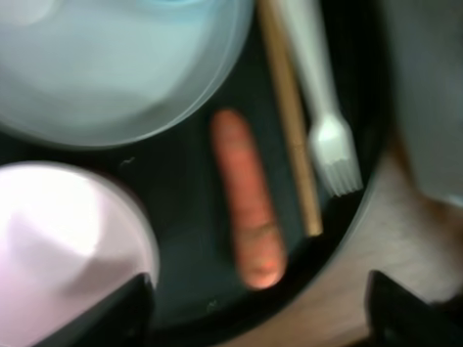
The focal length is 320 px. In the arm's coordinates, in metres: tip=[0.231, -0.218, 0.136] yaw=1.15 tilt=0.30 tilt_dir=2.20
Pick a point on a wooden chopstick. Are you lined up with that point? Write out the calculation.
Wooden chopstick: pixel (286, 87)
Going straight down, the gripper lands at: (232, 193)
Gap right in the image ~ 0.038 m
Gap up in the image ~ 0.070 m
Image right, in the arm's axes = (cos(yaw), sin(yaw)) = (cos(1.15), sin(1.15)) = (0.408, 0.913)
Image up, in the arm's axes = (-sin(yaw), cos(yaw)) = (-0.913, 0.408)
Move = gap right * image right + gap up * image up = 0.038 * (0.408, 0.913) + 0.070 * (-0.913, 0.408) = (-0.048, 0.063) m
Target = tip + move = (0.231, -0.218) + (-0.048, 0.063) = (0.183, -0.155) m
Length of the move = sqrt((-0.048)**2 + 0.063**2) = 0.079 m
Lined up (within 0.02 m)? 0.079 >= 0.02, so no
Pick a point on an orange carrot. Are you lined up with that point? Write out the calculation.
Orange carrot: pixel (257, 242)
Going straight down, the gripper lands at: (232, 193)
Gap right in the image ~ 0.016 m
Gap up in the image ~ -0.033 m
Image right, in the arm's axes = (cos(yaw), sin(yaw)) = (cos(1.15), sin(1.15)) = (0.408, 0.913)
Image up, in the arm's axes = (-sin(yaw), cos(yaw)) = (-0.913, 0.408)
Move = gap right * image right + gap up * image up = 0.016 * (0.408, 0.913) + (-0.033) * (-0.913, 0.408) = (0.037, 0.001) m
Target = tip + move = (0.231, -0.218) + (0.037, 0.001) = (0.268, -0.217) m
Length of the move = sqrt(0.037**2 + 0.001**2) = 0.037 m
Lined up (within 0.02 m)? 0.037 >= 0.02, so no
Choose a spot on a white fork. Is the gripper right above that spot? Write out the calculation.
White fork: pixel (332, 146)
Going straight down, the gripper lands at: (232, 193)
Gap right in the image ~ 0.072 m
Gap up in the image ~ 0.029 m
Image right, in the arm's axes = (cos(yaw), sin(yaw)) = (cos(1.15), sin(1.15)) = (0.408, 0.913)
Image up, in the arm's axes = (-sin(yaw), cos(yaw)) = (-0.913, 0.408)
Move = gap right * image right + gap up * image up = 0.072 * (0.408, 0.913) + 0.029 * (-0.913, 0.408) = (0.003, 0.078) m
Target = tip + move = (0.231, -0.218) + (0.003, 0.078) = (0.234, -0.140) m
Length of the move = sqrt(0.003**2 + 0.078**2) = 0.078 m
Lined up (within 0.02 m)? 0.078 >= 0.02, so no
